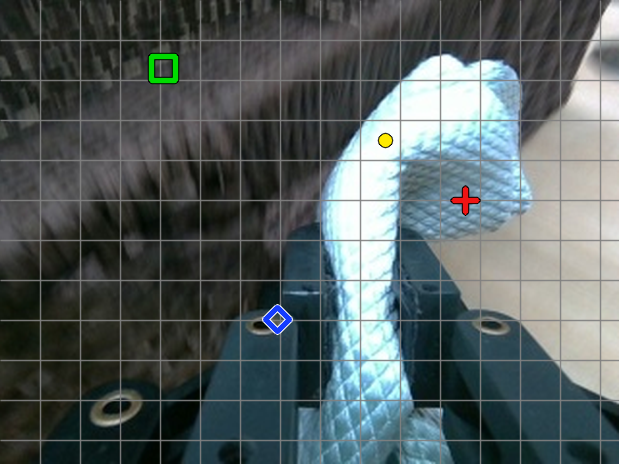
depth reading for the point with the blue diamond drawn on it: 71 mm
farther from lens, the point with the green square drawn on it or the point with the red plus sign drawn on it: The point with the green square drawn on it
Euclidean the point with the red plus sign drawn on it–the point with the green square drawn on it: 272 mm
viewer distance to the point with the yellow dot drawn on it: 90 mm
